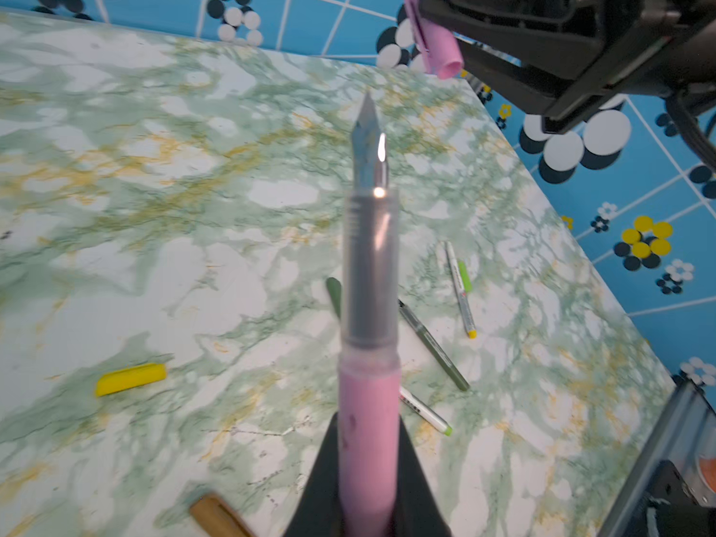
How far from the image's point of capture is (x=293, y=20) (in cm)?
48.4

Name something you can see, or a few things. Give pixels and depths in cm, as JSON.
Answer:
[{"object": "pen", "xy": [370, 413], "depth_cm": 5.8}, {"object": "yellow cap", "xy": [130, 379], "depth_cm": 24.1}]

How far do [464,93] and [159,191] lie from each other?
64.9cm

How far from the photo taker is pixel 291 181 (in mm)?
386

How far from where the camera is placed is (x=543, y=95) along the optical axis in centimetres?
15.5

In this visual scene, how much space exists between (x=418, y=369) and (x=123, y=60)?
1.515 feet

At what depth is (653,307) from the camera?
23.58 inches

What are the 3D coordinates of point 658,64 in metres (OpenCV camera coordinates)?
(0.138, -0.088, 0.138)

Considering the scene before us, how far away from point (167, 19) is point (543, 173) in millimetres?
738

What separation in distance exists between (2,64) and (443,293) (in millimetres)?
504

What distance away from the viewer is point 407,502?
6.1 cm

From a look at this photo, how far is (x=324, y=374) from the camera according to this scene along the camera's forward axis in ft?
1.017

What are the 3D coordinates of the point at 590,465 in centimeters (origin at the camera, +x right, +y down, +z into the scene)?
(27.9, 22.0, 40.1)

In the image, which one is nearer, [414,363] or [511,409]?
[414,363]

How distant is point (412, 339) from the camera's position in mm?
367

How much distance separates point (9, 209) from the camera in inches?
10.14

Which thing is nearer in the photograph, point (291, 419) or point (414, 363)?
point (291, 419)

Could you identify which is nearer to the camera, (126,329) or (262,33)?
(126,329)
